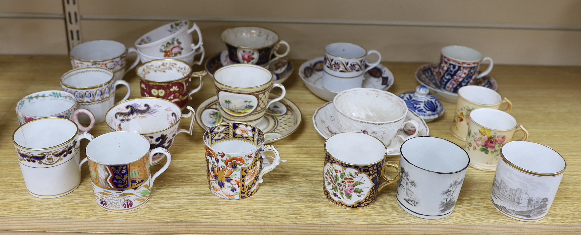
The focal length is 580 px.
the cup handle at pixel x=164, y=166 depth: 0.61 meters
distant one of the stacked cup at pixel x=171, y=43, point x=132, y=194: the stacked cup at pixel x=171, y=43
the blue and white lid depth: 0.75 meters
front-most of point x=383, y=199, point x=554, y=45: point x=383, y=199
